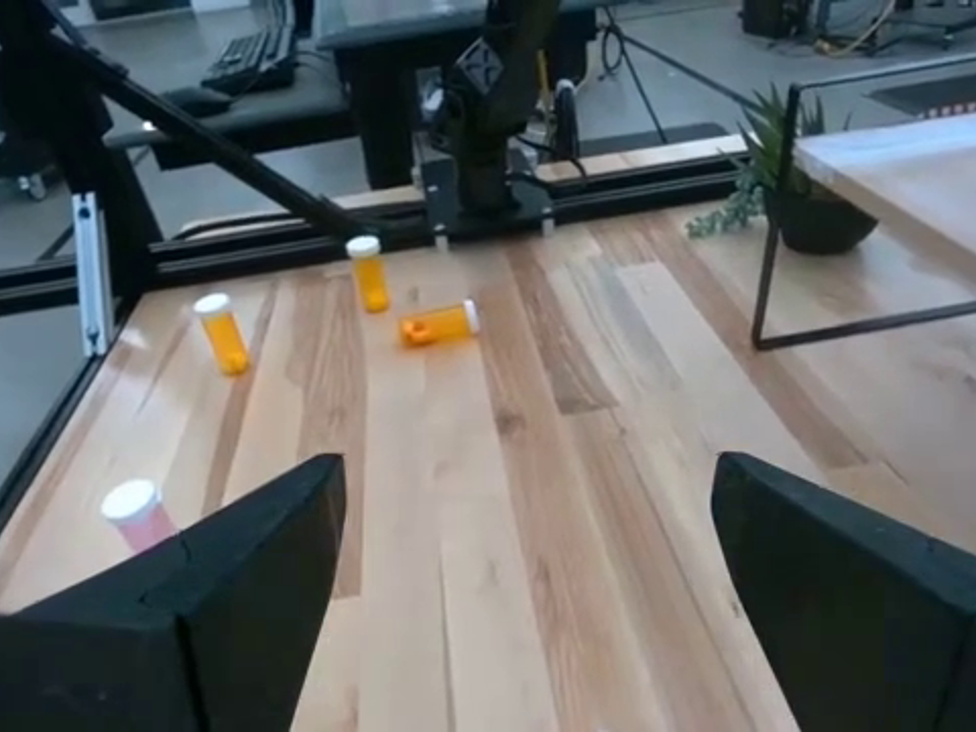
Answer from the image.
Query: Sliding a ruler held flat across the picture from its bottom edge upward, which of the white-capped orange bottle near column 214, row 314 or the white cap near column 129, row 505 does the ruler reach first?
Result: The white cap
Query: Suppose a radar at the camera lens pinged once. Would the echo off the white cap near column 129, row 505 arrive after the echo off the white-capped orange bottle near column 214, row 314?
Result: No
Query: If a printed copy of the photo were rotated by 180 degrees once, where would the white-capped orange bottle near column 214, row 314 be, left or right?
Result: Right
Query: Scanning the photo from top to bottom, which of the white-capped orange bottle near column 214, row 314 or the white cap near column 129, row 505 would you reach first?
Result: The white-capped orange bottle
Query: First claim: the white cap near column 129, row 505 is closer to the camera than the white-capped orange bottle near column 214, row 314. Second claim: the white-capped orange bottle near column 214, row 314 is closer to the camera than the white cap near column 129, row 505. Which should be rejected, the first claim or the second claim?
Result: The second claim
